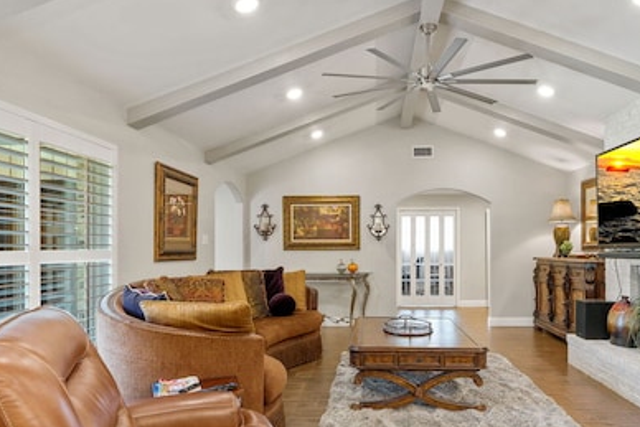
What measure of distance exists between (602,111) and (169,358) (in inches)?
175

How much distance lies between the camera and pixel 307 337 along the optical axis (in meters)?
5.02

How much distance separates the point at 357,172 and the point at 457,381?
4.11 metres

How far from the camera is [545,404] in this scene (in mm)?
3463

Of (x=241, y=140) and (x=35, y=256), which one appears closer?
(x=35, y=256)

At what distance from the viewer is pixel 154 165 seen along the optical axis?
4894 mm

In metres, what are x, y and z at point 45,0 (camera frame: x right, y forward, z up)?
(-1.26, 2.56, 0.97)

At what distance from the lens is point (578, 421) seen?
3.20m

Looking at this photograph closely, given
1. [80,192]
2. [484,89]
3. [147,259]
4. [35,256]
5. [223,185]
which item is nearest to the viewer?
[35,256]

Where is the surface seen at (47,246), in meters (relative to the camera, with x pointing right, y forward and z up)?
(-1.65, 3.30, -0.21)

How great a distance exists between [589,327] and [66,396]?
440cm

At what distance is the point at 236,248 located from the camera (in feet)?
25.4

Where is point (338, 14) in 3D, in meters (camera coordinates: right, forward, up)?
(0.16, 4.04, 1.51)

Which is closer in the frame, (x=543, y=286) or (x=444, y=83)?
(x=444, y=83)

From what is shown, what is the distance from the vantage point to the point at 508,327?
279 inches

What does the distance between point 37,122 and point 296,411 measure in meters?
2.43

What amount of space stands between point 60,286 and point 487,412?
290 cm

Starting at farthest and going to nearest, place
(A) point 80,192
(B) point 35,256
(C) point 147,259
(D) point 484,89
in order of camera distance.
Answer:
(D) point 484,89, (C) point 147,259, (A) point 80,192, (B) point 35,256

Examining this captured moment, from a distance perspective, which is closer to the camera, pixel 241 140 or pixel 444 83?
pixel 444 83

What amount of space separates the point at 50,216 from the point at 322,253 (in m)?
4.61

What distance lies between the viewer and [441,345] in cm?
338

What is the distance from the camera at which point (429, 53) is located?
15.8 feet

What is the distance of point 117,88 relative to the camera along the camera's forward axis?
13.2 ft
